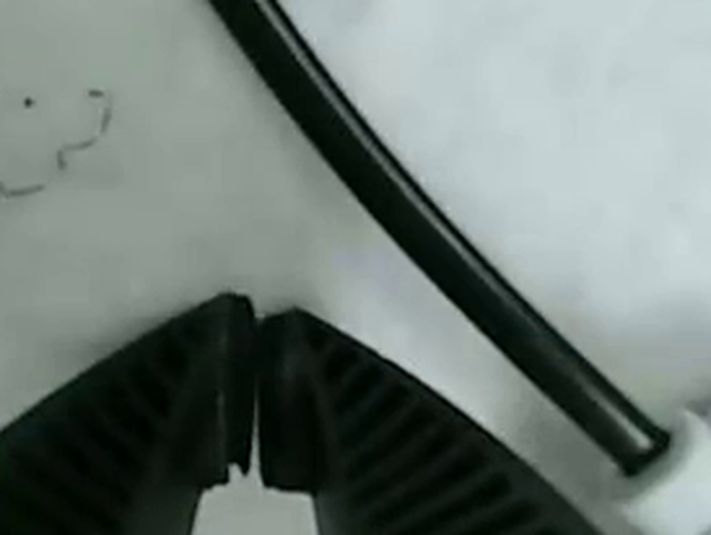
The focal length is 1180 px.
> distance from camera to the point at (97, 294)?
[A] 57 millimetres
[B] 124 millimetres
[B] 124 millimetres
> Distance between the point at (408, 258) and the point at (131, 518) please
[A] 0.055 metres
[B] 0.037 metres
[B] 0.037 metres
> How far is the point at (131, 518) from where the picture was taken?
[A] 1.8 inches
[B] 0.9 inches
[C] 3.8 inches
[C] 3.8 inches
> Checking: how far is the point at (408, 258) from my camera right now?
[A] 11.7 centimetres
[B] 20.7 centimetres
[A] 11.7 centimetres
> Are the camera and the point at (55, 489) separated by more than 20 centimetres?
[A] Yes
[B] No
[B] No
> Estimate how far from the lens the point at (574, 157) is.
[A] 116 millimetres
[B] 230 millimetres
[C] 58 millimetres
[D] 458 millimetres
[A] 116 millimetres
